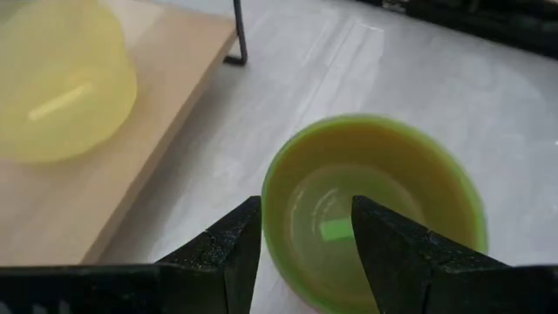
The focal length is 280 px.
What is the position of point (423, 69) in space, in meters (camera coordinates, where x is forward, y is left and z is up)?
(0.292, -0.148, 0.095)

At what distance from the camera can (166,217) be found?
0.22m

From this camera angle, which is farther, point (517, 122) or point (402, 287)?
point (517, 122)

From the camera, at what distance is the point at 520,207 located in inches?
8.60

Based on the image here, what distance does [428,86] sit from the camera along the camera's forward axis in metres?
0.28

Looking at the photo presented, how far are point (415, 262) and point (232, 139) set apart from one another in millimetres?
204

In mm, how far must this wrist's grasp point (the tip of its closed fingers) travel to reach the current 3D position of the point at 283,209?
72

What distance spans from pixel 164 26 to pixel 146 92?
7.0 cm

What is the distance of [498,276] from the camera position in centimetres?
4.3

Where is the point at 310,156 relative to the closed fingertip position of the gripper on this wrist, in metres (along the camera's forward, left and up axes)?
(0.073, -0.009, 0.021)

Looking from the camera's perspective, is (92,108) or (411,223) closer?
(411,223)

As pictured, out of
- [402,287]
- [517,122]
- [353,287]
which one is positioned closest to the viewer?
[402,287]

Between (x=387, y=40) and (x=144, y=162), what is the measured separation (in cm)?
28.0

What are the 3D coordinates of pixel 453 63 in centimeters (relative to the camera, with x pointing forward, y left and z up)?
(29.6, -18.2, 10.3)

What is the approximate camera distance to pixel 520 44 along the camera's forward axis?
299 millimetres

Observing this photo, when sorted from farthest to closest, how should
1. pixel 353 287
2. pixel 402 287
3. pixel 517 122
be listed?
pixel 517 122 > pixel 353 287 > pixel 402 287

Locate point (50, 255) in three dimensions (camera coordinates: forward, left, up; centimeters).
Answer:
(15.8, 13.1, -5.4)

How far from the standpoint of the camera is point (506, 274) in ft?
0.14

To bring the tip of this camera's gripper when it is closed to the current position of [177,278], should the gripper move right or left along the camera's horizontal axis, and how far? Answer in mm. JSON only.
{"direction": "left", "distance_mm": 24}

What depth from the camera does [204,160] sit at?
0.24m

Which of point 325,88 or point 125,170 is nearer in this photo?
point 125,170

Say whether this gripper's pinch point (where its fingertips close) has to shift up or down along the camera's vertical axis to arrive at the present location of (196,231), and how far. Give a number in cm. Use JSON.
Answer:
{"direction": "down", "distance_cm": 3.4}

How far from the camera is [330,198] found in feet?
0.63

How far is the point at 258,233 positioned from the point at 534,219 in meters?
0.23

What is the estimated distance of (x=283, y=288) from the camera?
0.19 m

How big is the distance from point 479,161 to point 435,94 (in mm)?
78

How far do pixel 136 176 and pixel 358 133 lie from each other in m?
0.14
